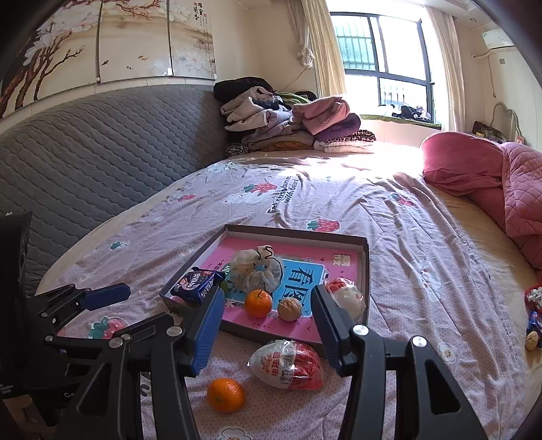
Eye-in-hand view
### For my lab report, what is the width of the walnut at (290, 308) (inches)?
Close to 1.3 in.

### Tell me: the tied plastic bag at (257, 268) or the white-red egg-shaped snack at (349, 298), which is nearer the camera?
That would be the white-red egg-shaped snack.

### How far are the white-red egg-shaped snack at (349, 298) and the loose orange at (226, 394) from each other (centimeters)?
They're about 17.2 cm apart.

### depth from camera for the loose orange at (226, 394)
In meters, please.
Roughly 0.158 m.

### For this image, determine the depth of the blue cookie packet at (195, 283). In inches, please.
11.1 in.

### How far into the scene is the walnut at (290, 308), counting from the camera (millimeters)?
Roughly 252 mm from the viewpoint.

